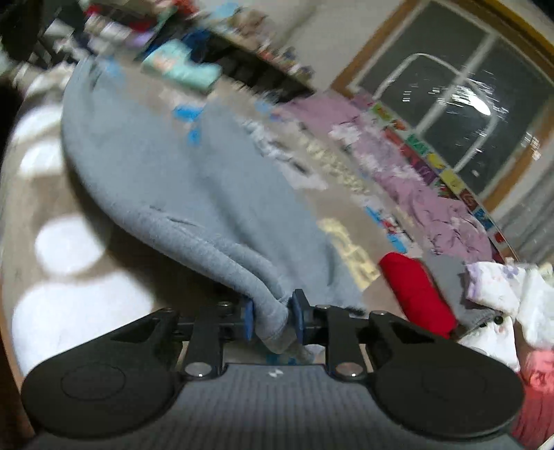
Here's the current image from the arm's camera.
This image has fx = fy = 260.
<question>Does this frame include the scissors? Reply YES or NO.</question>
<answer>NO.</answer>
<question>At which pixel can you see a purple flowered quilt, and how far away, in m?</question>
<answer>(433, 201), 1.4 m</answer>
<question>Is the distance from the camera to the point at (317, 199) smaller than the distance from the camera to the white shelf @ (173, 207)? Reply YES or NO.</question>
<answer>No white shelf in this image.</answer>
